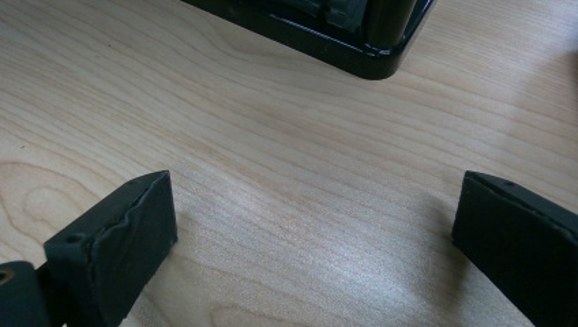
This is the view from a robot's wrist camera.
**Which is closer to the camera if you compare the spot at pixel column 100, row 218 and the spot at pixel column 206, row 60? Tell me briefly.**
The spot at pixel column 100, row 218, I think.

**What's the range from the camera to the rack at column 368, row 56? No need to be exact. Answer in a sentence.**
The depth is 12 centimetres.

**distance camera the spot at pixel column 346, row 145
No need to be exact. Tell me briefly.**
11 centimetres.

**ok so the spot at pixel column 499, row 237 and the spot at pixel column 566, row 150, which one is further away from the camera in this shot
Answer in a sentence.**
The spot at pixel column 566, row 150 is more distant.

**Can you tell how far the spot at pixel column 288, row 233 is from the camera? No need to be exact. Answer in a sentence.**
The spot at pixel column 288, row 233 sits about 9 centimetres away.

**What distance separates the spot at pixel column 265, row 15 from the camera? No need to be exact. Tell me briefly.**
Estimated at 13 centimetres.

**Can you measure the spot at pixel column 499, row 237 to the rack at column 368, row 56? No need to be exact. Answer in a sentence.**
That's roughly 8 centimetres.

